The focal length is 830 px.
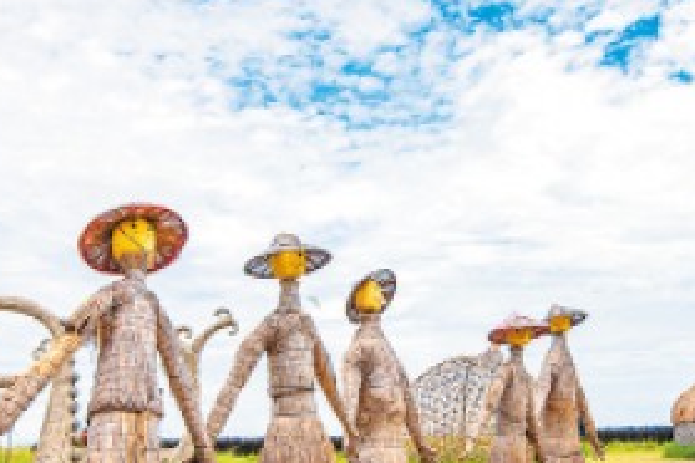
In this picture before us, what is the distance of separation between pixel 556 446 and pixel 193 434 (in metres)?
4.93

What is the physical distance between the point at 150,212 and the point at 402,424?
346cm

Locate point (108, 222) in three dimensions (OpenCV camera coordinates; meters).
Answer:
(-1.56, -0.04, 5.68)

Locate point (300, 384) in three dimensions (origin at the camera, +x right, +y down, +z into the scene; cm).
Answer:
(-37, 123, 659)

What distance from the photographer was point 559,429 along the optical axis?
9366 millimetres

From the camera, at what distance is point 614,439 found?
3370 centimetres

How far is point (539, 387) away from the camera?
30.6ft

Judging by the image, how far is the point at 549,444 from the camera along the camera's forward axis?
9.23 m

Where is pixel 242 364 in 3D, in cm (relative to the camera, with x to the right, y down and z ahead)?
(-82, 107, 663)

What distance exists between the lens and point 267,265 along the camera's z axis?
22.8 feet

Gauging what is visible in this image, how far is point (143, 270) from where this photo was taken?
5.71m

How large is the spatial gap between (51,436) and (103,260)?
33.6 feet

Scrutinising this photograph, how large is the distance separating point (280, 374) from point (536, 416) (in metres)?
3.65

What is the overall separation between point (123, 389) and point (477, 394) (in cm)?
1539

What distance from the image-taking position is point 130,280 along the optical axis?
5.62 meters

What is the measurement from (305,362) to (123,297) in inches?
67.1

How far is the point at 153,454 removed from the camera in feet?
16.7

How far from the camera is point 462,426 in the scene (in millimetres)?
19227
